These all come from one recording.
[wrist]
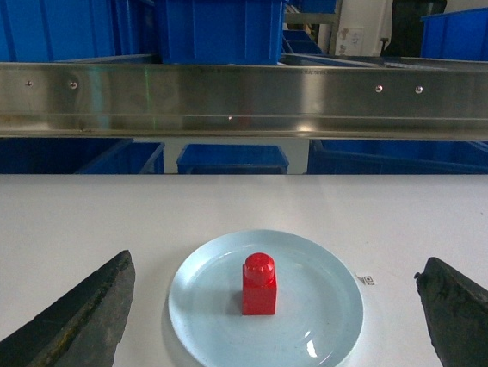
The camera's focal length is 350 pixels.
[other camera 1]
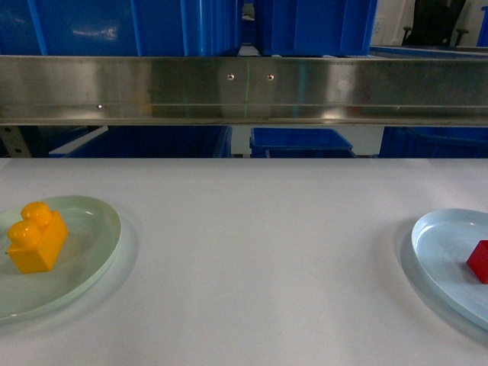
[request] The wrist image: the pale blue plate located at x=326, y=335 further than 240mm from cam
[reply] yes
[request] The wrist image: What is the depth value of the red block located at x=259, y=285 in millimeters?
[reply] 308
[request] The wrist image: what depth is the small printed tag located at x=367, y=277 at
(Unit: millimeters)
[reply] 374
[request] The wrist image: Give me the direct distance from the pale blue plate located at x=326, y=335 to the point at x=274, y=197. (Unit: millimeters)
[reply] 240
